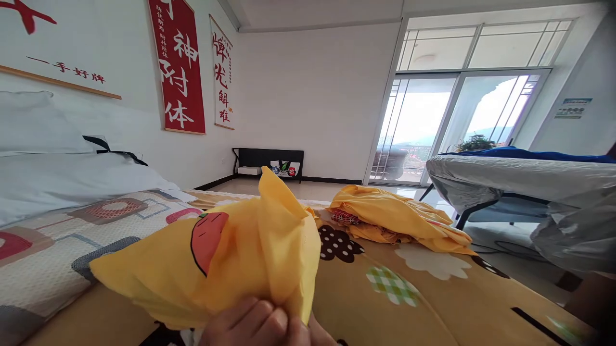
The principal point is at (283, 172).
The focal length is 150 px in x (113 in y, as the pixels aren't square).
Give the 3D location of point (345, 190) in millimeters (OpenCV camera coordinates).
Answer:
(323, 123, 779)

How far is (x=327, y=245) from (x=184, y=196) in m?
0.779

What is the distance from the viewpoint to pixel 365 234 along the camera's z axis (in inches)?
22.16

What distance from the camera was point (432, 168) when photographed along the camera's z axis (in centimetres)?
129.1

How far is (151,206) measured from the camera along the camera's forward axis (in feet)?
1.767

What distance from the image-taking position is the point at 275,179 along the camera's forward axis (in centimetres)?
23.1

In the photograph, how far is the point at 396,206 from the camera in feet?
1.655

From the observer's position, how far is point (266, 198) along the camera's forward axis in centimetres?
21.5

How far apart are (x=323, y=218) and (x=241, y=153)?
7.300 feet

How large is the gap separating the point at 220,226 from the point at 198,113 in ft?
6.227

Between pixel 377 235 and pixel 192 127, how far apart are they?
1.921m

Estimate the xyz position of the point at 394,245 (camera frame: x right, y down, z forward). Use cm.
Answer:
(40.0, 34.9, 53.7)

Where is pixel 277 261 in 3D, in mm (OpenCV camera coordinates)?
(-6, 132, 167)

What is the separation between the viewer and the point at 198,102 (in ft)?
5.176

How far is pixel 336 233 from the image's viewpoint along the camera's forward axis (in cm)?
59.9

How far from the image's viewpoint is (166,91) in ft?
4.094
